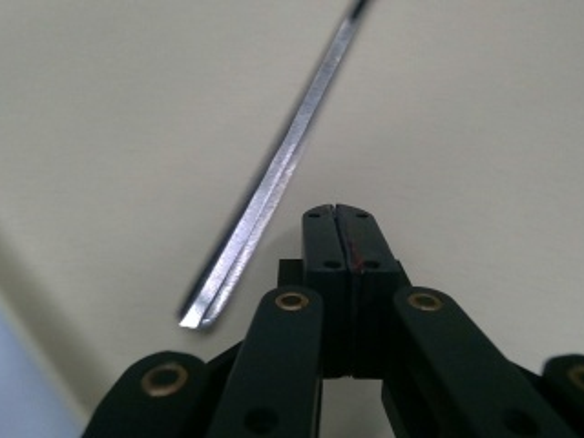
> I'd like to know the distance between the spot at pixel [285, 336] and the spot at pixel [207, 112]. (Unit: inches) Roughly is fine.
approx 4 in
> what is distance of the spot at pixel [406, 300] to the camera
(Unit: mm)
72 mm from the camera.
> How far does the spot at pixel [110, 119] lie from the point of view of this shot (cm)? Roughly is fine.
I'd estimate 14 cm.
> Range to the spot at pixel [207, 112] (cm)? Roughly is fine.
Its depth is about 14 cm.
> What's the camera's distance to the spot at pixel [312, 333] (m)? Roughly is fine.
0.06 m, roughly.
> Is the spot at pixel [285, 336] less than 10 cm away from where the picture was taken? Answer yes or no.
yes
